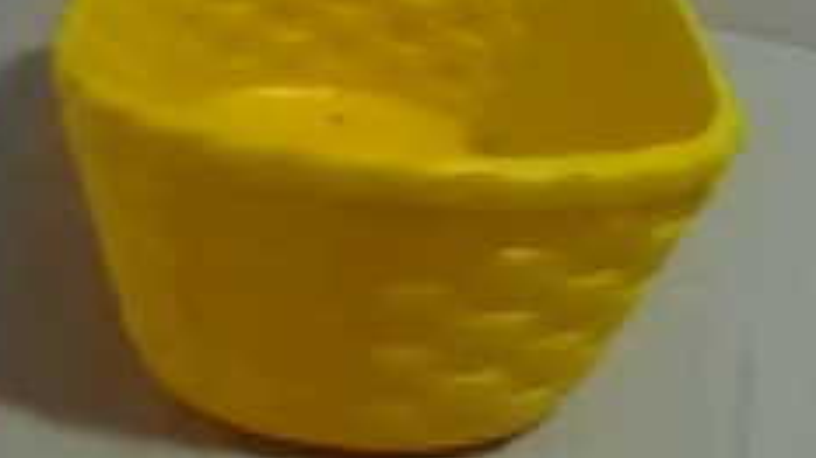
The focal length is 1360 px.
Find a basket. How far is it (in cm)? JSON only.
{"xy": [481, 50], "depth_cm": 53.7}
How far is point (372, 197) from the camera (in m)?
0.324
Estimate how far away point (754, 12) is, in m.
0.706
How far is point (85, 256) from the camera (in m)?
0.452
